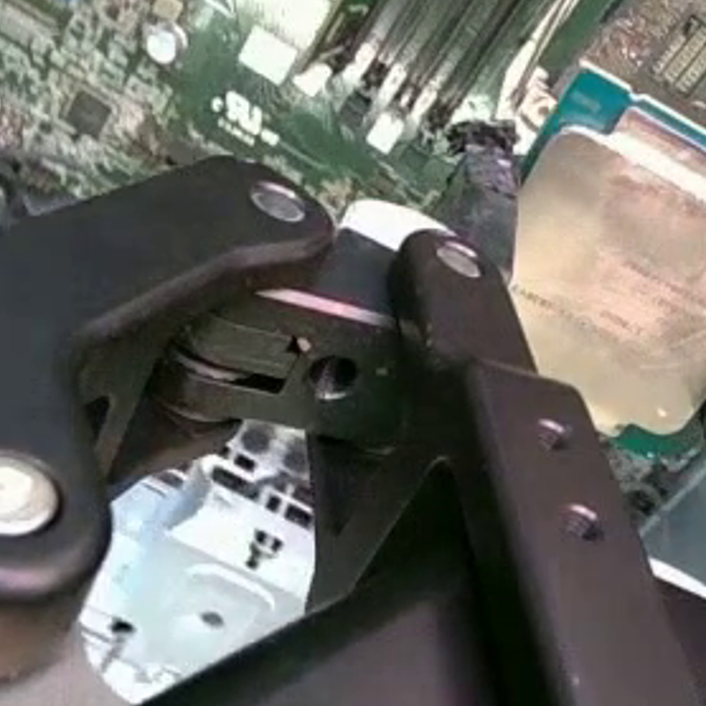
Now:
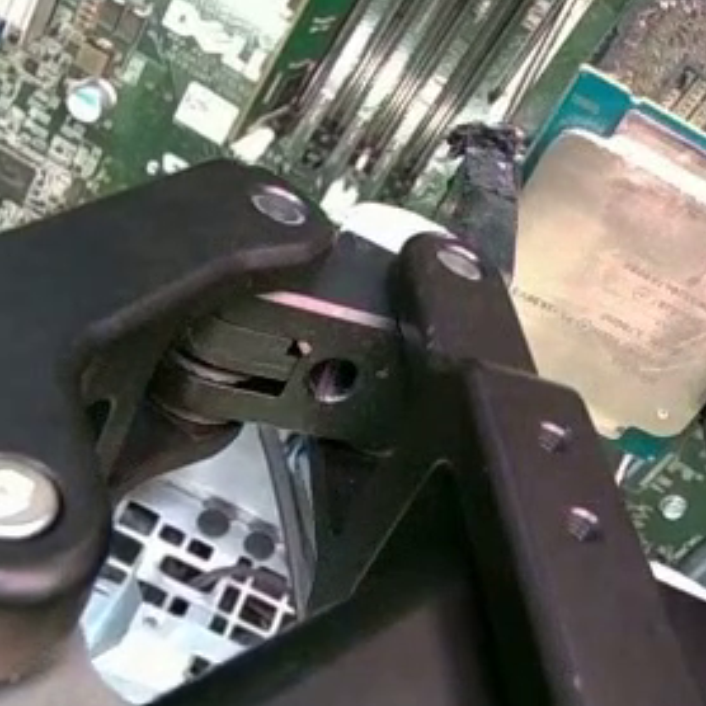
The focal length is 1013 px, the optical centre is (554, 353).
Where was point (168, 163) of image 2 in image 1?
[231, 102]
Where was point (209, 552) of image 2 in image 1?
[253, 465]
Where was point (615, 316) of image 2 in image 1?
moved
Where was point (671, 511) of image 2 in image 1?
hidden
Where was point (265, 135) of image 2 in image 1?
[323, 72]
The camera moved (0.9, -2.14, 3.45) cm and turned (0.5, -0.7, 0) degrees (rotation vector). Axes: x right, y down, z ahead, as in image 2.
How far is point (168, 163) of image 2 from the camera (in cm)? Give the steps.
Match in image 1: (231, 102)
Lens distortion: small
Without the rotation = (231, 102) rotated by (-0.5, 0.7, 0) degrees = (245, 112)
Disparity in x = 245 - 168 = 77 px
Pixels from centre = 245 - 554 = -309 px
Depth = (focal length × move right - pixels from centre × move ahead) / disparity = (1013 × 0.9 - (-309) × 3.45) / 77 = (911.7 - (-1066.05)) / 77 = 1977.75 / 77 = 25.7 cm
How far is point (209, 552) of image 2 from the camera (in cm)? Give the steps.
Match in image 1: (253, 465)
Lens distortion: small
Without the rotation = (253, 465) rotated by (-0.5, 0.7, 0) degrees = (266, 474)
Disparity in y = 474 - 552 = -78 px
Pixels from centre = 474 - 353 = 121 px
Depth = (focal length × move down - pixels from centre × move ahead) / disparity = (1013 × (-2.14) - 121 × 3.45) / (-78) = (-2167.82 - 417.45) / (-78) = -2585.27 / (-78) = 33.1 cm
